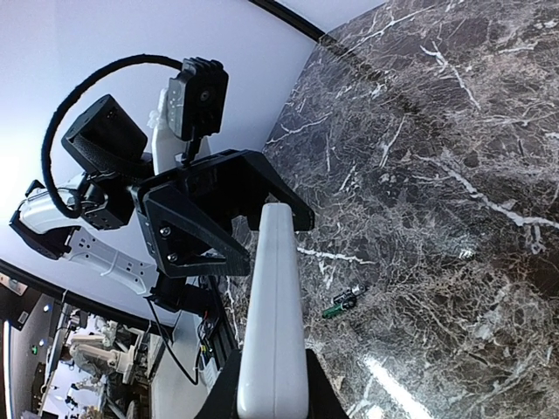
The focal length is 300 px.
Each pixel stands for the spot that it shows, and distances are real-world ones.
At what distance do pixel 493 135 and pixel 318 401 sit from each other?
0.844ft

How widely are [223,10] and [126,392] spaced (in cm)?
394.9

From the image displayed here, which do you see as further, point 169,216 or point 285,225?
point 169,216

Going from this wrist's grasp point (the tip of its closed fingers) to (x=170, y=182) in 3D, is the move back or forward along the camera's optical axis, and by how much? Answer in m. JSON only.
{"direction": "forward", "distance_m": 0.104}

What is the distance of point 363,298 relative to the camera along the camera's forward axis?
0.279 meters

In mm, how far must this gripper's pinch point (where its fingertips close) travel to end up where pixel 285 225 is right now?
65

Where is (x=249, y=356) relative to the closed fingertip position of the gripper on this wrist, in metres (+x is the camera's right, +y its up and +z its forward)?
(-0.006, 0.015, -0.024)

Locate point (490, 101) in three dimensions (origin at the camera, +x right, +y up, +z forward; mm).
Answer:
(205, 102, 216)

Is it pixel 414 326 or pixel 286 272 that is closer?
pixel 286 272

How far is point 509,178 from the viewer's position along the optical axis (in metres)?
0.182

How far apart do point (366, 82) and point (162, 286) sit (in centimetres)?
53.6

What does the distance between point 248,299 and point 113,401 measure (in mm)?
3686

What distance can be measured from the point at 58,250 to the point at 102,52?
0.523 meters

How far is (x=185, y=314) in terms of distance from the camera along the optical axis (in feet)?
2.632

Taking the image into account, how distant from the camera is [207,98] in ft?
0.616

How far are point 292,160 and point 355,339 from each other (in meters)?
0.381

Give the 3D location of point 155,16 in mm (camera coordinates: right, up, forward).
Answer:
(-310, 519, 642)

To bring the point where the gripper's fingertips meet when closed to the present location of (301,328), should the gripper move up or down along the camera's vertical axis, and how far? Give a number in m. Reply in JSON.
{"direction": "up", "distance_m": 0.018}

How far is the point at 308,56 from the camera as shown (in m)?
0.799

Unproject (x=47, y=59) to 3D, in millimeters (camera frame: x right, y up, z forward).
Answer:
(-597, 403, 574)

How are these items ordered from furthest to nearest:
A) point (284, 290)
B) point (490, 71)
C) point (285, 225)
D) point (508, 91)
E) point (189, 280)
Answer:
1. point (189, 280)
2. point (490, 71)
3. point (508, 91)
4. point (285, 225)
5. point (284, 290)

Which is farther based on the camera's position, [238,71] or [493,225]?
[238,71]

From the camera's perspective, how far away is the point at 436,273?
21.8 centimetres

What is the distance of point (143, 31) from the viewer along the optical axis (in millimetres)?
645

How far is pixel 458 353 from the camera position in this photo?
170 mm

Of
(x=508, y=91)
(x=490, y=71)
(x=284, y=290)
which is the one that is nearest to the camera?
(x=284, y=290)

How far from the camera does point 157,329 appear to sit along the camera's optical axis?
83.0cm
